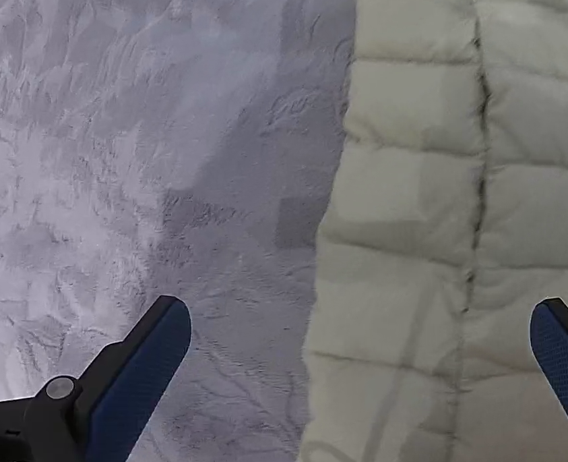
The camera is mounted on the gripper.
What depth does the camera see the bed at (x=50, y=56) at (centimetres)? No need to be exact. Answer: 25
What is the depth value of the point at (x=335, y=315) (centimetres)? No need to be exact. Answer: 19
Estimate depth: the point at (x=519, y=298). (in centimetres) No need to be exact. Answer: 17
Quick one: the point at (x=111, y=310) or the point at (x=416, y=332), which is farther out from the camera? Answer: point at (x=111, y=310)
